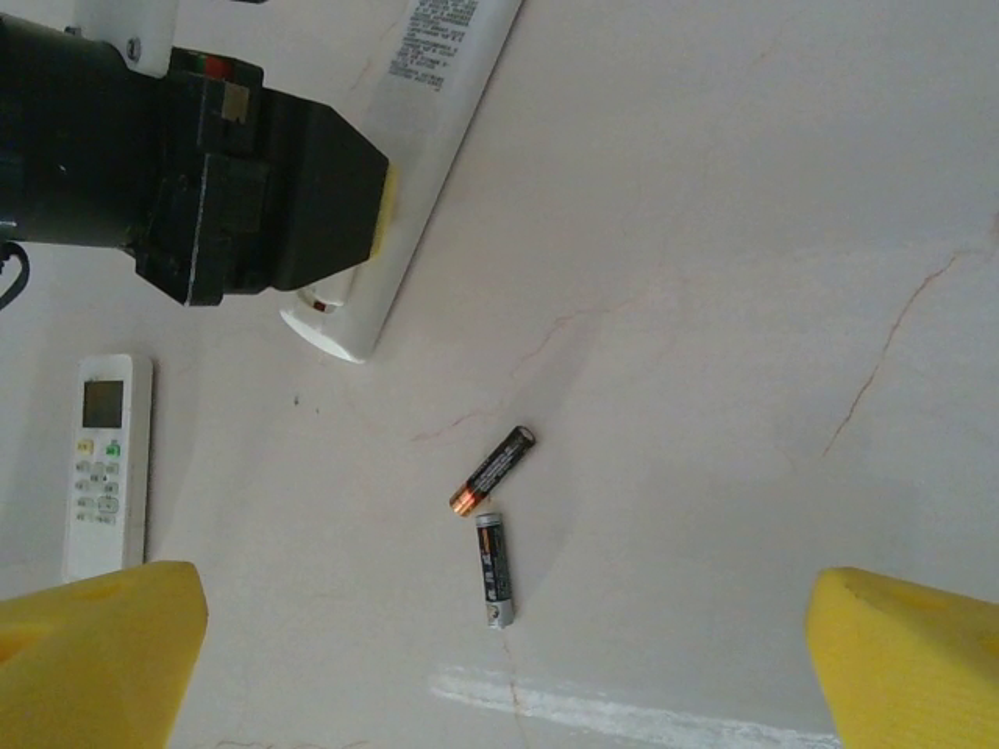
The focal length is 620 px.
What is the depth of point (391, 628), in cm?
26.2
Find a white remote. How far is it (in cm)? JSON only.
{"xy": [110, 464], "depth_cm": 33.4}
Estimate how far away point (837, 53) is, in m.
0.201
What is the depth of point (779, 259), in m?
0.204
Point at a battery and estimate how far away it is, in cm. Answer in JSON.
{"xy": [487, 523], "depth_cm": 23.9}
